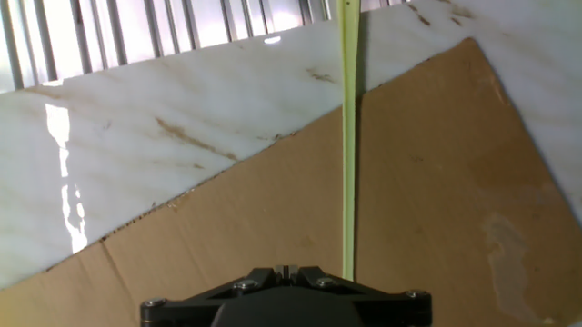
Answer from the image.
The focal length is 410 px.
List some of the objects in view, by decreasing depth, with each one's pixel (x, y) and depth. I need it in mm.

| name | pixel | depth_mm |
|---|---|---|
| green flat strip | [353, 36] | 413 |
| brown cardboard sheet | [457, 203] | 405 |

